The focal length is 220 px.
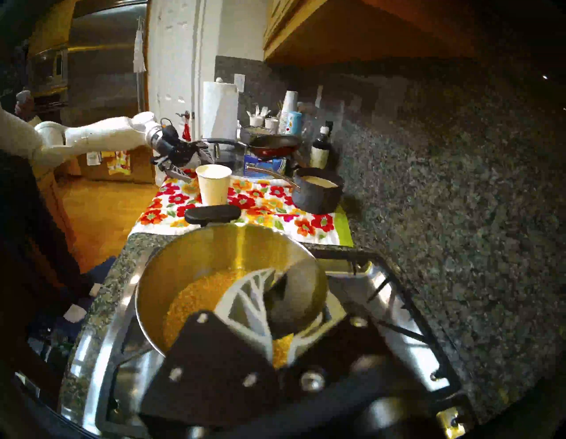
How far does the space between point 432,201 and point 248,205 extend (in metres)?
0.453

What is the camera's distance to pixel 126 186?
227.0cm

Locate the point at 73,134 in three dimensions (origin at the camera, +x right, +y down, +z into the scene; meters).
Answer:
(-0.577, -0.233, 0.488)

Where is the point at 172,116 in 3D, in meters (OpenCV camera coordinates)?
(-0.921, -0.877, 1.746)

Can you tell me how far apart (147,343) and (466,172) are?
56.2cm

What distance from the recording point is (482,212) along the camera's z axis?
0.297 metres

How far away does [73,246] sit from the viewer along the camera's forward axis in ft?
4.645

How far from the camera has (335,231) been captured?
571mm

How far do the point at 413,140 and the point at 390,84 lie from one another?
0.206 metres

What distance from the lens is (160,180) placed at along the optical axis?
2.265 m

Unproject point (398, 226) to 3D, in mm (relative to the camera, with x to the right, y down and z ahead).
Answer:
(291, 21, 507)

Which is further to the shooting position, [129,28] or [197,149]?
[129,28]

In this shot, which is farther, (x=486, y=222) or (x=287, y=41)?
(x=287, y=41)

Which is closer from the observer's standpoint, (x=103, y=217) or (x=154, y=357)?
(x=154, y=357)

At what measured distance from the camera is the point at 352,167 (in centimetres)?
73.6

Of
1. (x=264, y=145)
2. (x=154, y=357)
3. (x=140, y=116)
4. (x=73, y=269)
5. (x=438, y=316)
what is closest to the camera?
(x=154, y=357)

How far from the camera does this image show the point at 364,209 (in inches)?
25.93

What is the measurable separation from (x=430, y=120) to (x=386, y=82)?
9.31 inches

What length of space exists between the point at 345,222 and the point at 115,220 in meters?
2.005

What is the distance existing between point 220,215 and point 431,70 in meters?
0.533

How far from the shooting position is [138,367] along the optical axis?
22.0 centimetres

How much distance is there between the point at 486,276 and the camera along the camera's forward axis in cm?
28.1

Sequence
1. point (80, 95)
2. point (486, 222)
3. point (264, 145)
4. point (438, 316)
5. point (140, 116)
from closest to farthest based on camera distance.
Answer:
point (486, 222) < point (438, 316) < point (140, 116) < point (264, 145) < point (80, 95)
